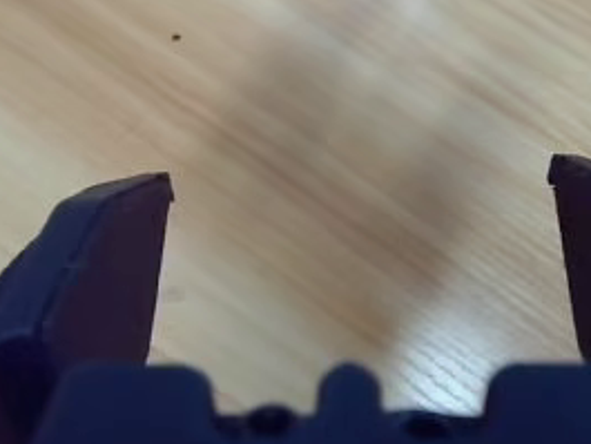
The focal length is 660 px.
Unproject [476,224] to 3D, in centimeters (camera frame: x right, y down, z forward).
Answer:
(6.3, 0.1, 22.5)

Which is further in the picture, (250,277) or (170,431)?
(250,277)

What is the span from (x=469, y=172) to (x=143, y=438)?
0.623 feet

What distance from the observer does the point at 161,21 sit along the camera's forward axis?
24.2 cm

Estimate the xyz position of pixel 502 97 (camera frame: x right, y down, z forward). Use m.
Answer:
(0.073, -0.044, 0.227)

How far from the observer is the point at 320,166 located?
233 mm

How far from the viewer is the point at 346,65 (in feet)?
0.767

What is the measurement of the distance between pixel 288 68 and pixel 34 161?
0.317 feet

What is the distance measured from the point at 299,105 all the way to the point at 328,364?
0.298ft

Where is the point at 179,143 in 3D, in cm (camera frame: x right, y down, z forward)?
(-4.1, -2.8, 23.9)

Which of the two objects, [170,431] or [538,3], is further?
[538,3]

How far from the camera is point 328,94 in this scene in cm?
23.4

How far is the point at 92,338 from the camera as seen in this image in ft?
0.292

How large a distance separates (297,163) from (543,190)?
86 mm

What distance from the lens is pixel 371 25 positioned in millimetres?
234

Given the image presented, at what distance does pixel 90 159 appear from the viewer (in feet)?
0.792

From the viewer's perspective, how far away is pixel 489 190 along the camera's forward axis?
0.226m

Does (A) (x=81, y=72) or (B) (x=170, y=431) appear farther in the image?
(A) (x=81, y=72)

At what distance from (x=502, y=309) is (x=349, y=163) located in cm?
7.3

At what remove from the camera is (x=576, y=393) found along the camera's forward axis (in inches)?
2.18
